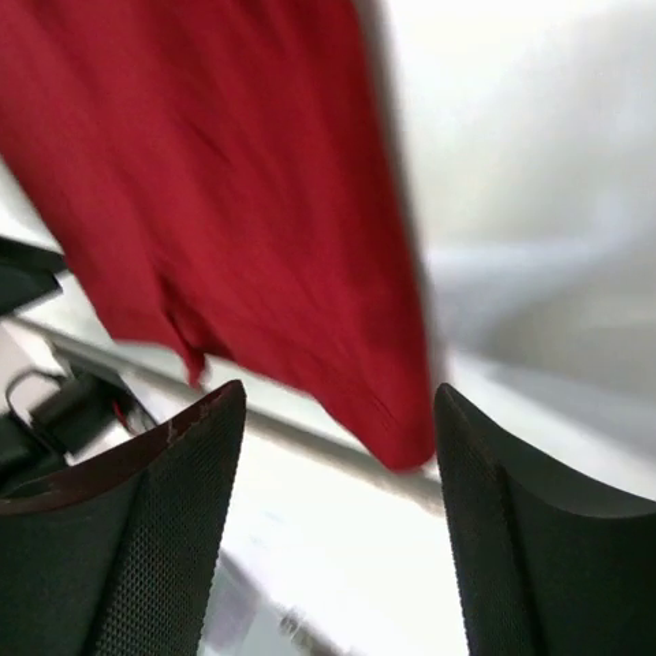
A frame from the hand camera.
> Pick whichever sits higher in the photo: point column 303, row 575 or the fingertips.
In the photo, the fingertips appear higher than point column 303, row 575.
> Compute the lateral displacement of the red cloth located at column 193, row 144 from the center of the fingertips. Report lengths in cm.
I'd say 4.7cm to the left.
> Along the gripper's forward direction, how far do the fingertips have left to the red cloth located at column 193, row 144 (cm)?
7.1cm forward.
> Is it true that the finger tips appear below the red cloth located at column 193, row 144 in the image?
Yes.
